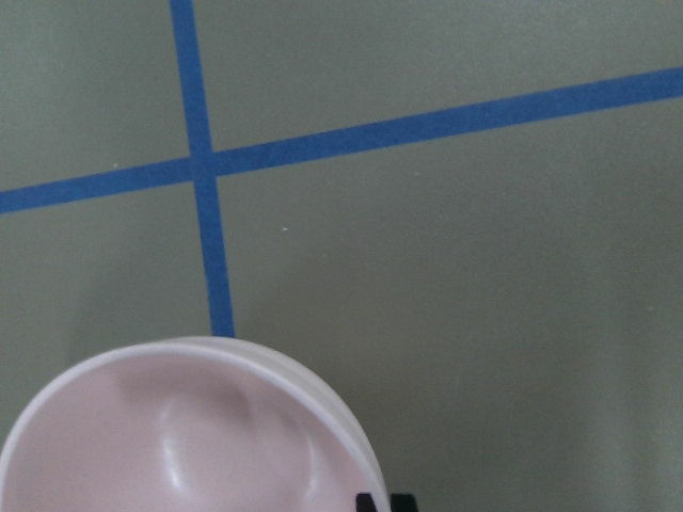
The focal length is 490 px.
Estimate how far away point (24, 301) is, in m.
0.218
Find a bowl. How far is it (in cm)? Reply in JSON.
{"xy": [181, 424], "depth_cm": 19.0}
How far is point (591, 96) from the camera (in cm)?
17.2
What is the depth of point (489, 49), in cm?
17.8
